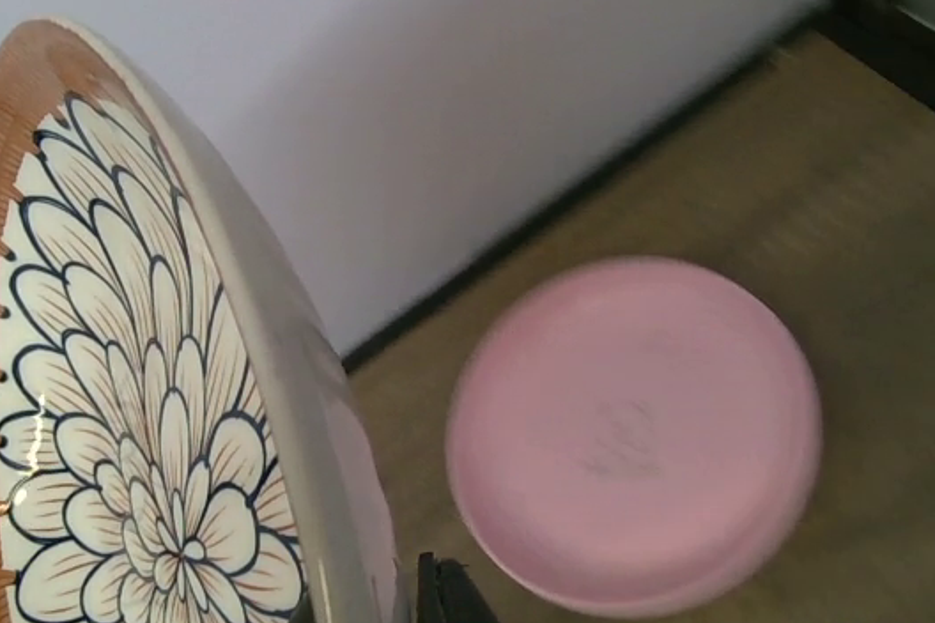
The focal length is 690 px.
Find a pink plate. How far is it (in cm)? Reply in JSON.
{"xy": [634, 430], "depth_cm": 39.1}
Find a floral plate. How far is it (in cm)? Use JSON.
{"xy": [107, 459], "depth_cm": 18.4}
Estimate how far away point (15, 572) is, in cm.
19.5
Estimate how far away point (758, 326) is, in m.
0.35
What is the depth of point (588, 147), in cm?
49.6
